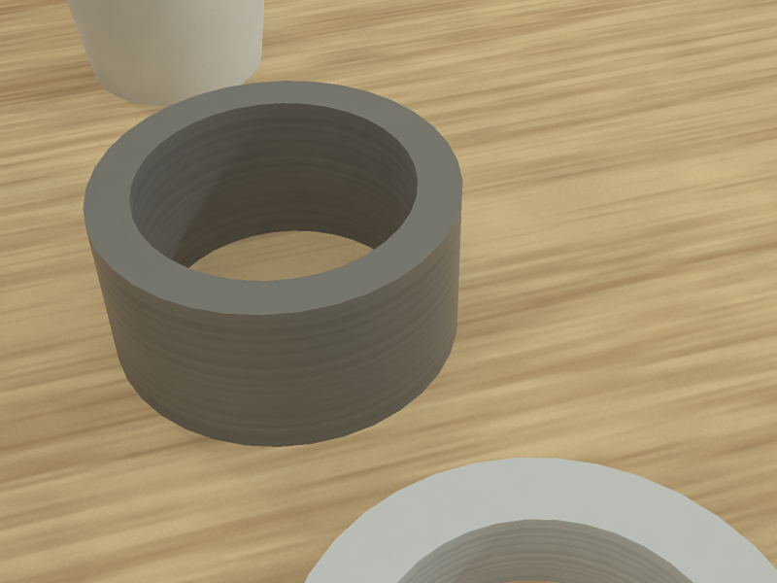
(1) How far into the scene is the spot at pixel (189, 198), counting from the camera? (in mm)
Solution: approximately 340 mm
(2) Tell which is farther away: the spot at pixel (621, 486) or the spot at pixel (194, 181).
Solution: the spot at pixel (194, 181)
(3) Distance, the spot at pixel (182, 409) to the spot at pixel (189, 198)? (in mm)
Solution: approximately 70 mm
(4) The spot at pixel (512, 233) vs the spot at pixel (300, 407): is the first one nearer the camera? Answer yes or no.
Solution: no
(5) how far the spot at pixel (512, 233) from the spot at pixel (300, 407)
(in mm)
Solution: approximately 105 mm
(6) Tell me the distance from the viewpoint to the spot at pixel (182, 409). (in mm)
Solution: approximately 301 mm
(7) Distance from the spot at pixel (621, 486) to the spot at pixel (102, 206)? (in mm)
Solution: approximately 148 mm
